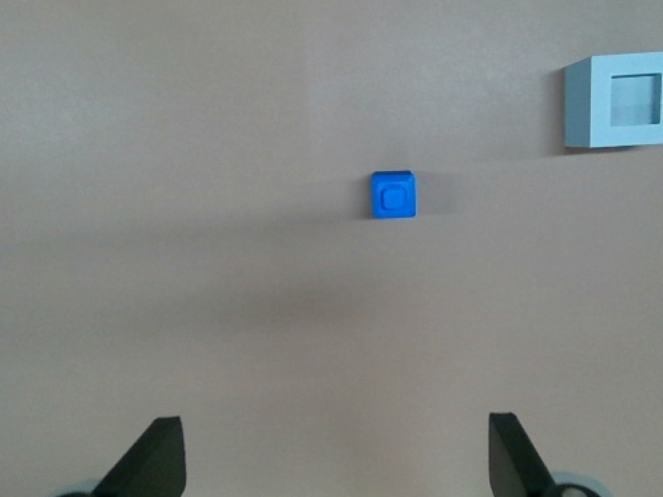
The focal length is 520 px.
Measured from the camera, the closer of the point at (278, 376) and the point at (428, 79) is the point at (428, 79).
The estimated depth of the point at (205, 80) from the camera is 61.1 cm.
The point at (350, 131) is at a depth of 60.4 cm.
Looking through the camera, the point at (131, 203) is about 65.1 cm away.
